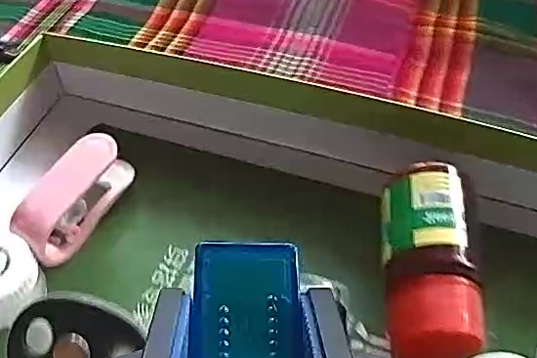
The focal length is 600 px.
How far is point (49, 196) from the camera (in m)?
0.195
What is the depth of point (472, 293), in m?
0.154
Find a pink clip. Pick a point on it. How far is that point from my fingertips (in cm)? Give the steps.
Where the fingertips would meet: pixel (243, 322), depth ~ 12.9 cm
Pink clip: pixel (60, 212), depth ~ 19.1 cm
Forward = object depth - fingertip depth = 19.1 - 12.9 = 6.2 cm
Right of the fingertips ~ -6.0 cm
Down from the fingertips ~ -1.8 cm
Total distance = sqrt(forward**2 + right**2 + down**2) = sqrt(6.2**2 + (-6.0)**2 + (-1.8)**2) = 8.8 cm
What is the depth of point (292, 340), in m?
0.112
